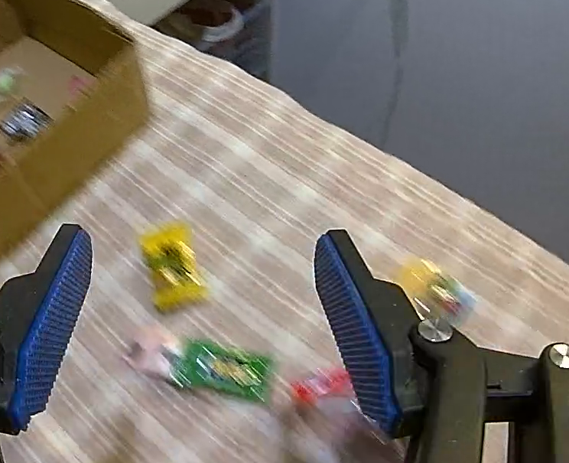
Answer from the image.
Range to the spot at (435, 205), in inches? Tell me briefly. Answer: The spot at (435, 205) appears at a camera distance of 10.9 inches.
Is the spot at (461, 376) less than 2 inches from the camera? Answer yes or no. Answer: no
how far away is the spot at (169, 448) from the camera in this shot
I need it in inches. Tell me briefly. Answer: Seen from the camera, the spot at (169, 448) lies at a depth of 8.2 inches.
